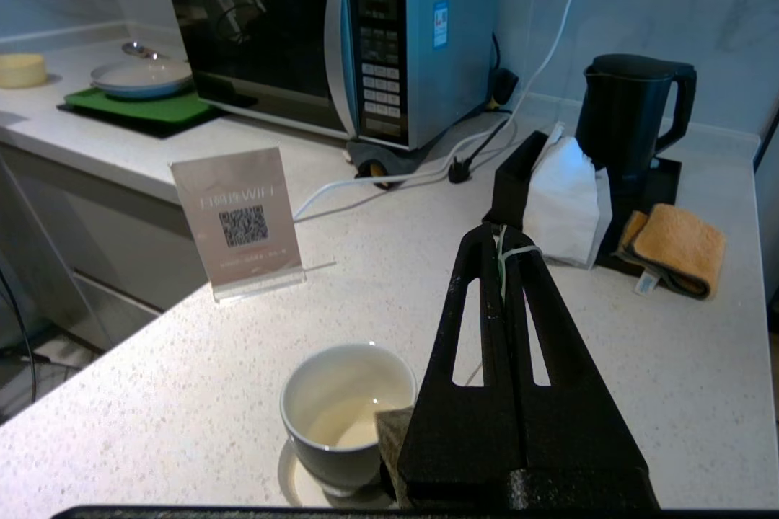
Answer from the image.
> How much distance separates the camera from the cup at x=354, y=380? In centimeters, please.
35.7 cm
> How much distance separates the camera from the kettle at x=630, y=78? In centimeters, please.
63.5 cm
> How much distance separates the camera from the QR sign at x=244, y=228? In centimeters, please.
49.5 cm
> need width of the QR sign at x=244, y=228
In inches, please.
1.7 in
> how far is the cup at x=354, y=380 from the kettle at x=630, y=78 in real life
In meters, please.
0.542 m
